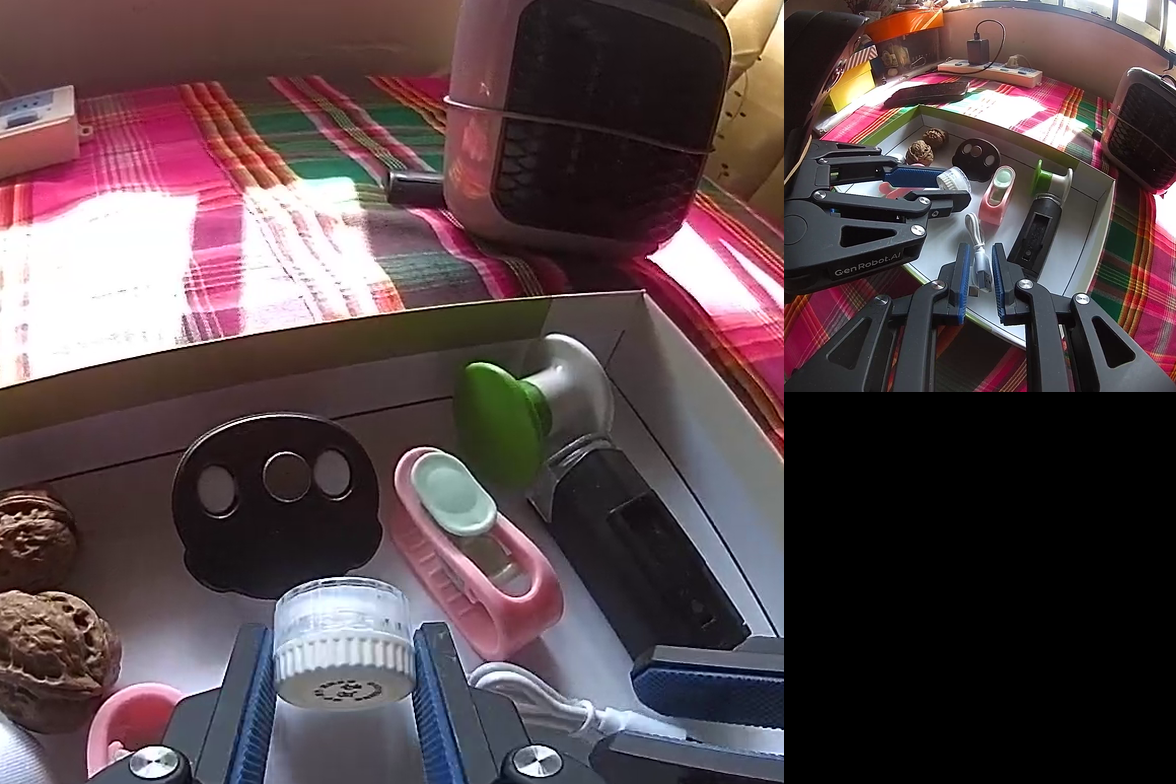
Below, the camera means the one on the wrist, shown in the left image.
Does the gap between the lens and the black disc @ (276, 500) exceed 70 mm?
yep
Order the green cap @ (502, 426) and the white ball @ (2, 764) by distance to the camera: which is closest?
white ball
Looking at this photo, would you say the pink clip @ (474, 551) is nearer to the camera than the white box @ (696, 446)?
yep
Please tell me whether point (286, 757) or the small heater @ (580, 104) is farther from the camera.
small heater @ (580, 104)
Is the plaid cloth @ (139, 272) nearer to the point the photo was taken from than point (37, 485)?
nope
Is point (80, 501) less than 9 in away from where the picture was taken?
yep
